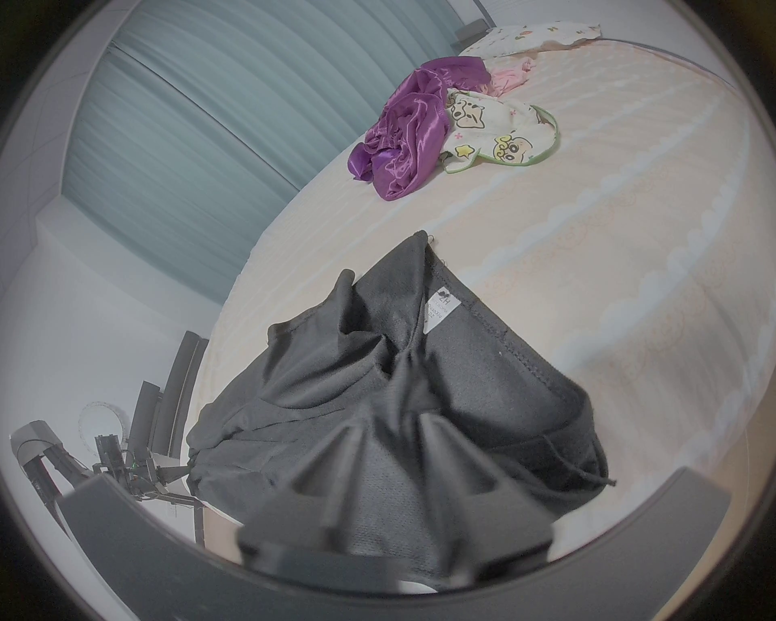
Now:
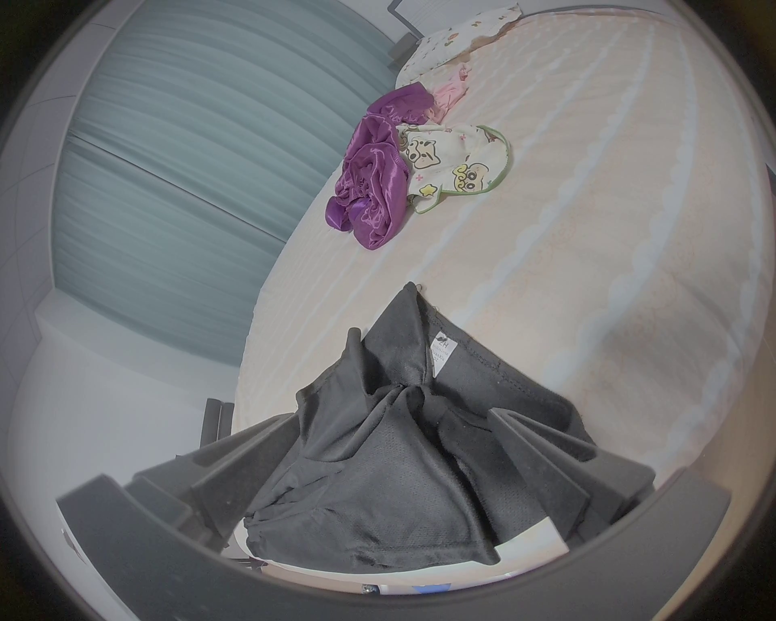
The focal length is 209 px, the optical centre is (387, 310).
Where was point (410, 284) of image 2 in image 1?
[422, 232]
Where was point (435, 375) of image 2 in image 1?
[427, 332]
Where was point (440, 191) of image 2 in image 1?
[477, 154]
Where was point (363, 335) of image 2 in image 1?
[356, 279]
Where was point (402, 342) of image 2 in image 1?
[397, 290]
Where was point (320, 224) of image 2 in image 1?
[340, 173]
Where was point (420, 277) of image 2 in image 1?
[434, 231]
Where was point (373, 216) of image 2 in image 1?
[398, 166]
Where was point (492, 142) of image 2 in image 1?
[542, 124]
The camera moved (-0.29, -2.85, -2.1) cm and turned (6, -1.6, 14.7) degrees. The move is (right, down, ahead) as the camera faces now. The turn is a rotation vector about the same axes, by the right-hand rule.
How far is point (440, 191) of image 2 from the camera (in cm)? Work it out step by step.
Match in image 1: (477, 154)
Lens distortion: too large to triangulate
Depth ≈ 21.1 cm
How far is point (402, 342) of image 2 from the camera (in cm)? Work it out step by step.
Match in image 1: (397, 290)
Lens distortion: small
Without the rotation = (397, 290) rotated by (-6, 1.6, -14.7) degrees = (400, 309)
Disparity in y = 309 − 342 = -33 px
Pixels from centre = 309 − 310 = -1 px
Depth = (focal length × move down − pixels from centre × move ahead) ÷ disparity = (209 × (-2.85) − (-1) × (-2.1)) ÷ (-33) = (-595.65 − 2.1) ÷ (-33) = -597.75 ÷ (-33) = 18.1 cm
